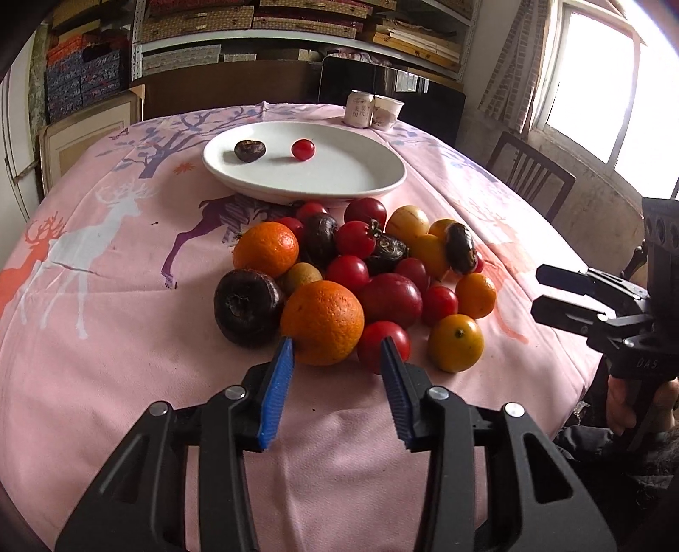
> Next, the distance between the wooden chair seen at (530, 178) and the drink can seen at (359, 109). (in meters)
0.726 meters
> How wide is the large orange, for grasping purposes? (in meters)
0.041 meters
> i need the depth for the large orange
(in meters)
0.122 meters
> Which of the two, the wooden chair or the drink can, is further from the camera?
The wooden chair
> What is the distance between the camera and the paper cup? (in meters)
0.521 meters
